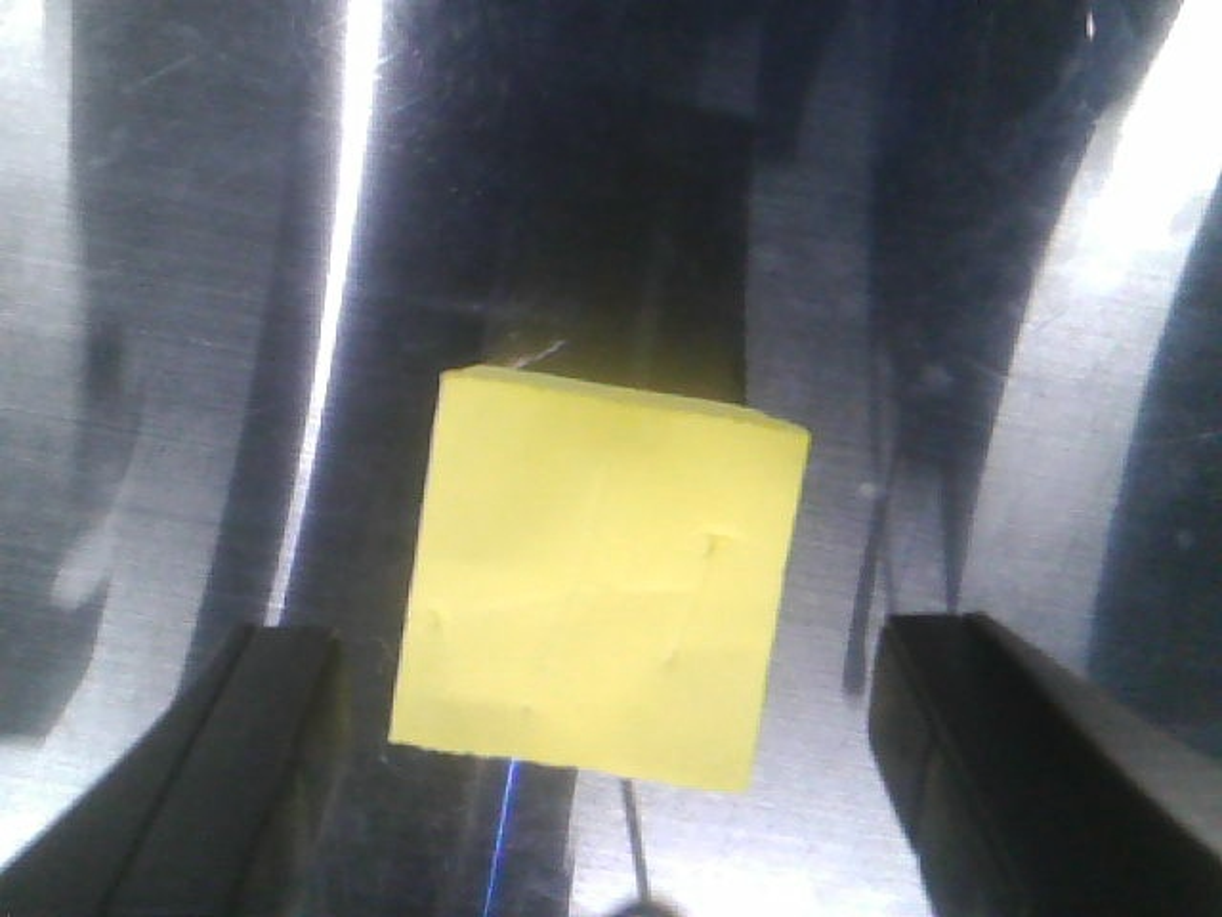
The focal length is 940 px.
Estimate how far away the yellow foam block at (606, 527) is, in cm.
13.6
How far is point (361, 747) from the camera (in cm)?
19.2
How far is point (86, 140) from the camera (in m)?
0.19
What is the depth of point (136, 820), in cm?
7.4
